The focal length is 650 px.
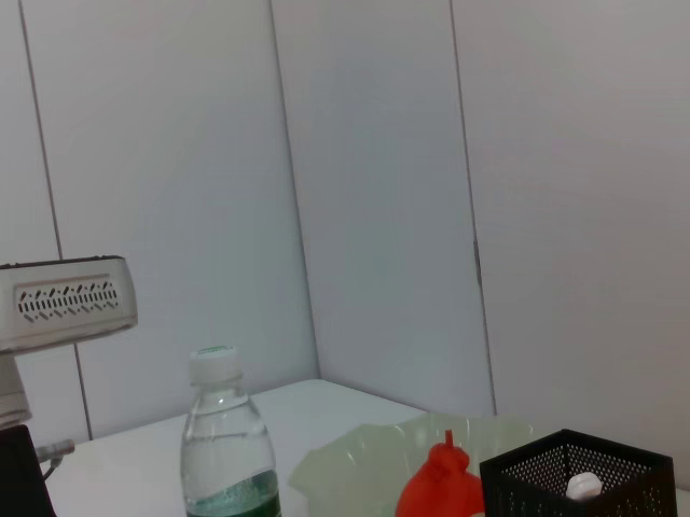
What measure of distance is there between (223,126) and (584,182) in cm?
55.6

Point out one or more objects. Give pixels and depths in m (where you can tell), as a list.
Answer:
- pen holder [567,478]
- plate [356,463]: 0.570 m
- bottle [225,442]: 0.405 m

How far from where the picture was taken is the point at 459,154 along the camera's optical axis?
0.687 metres

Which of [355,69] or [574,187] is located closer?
[574,187]

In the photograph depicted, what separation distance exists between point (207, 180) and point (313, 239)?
0.578 feet

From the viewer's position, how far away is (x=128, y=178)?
2.871 feet

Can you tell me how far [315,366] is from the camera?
3.401ft

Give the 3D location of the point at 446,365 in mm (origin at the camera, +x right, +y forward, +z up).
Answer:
(110, 759, -124)

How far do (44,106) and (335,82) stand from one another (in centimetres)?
36.5

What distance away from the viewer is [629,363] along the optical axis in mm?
556

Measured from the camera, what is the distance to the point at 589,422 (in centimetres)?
60.1

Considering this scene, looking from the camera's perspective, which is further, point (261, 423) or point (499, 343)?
point (499, 343)

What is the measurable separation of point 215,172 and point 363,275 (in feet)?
0.871

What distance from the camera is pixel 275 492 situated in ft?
1.374

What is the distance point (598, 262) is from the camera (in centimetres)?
56.6

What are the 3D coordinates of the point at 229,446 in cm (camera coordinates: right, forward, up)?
(-7.6, 40.4, -11.5)

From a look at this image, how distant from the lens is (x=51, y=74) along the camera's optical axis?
819 mm

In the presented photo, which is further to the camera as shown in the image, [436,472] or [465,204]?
[465,204]
